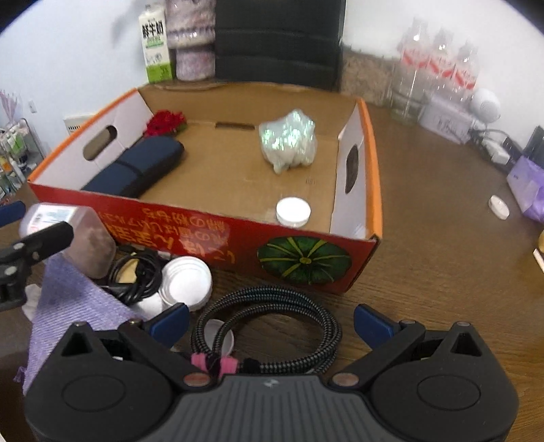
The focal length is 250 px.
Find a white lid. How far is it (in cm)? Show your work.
Position in the image: (293, 211)
Edge pixels: (275, 212), (310, 212)
Size in pixels = 310 - 275 = 35 px
Real size ≈ 3.2 cm
Distance from the camera = focal length · real size / size in pixels = 250 · 3.2 / 35 = 22.9 cm
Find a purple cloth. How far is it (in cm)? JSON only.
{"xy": [67, 306], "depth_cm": 13.1}
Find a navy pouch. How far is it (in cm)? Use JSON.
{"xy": [135, 169], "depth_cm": 22.9}
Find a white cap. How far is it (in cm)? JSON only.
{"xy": [185, 282], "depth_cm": 17.4}
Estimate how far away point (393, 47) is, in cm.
38.0
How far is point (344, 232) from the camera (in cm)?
18.4
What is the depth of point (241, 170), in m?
0.273
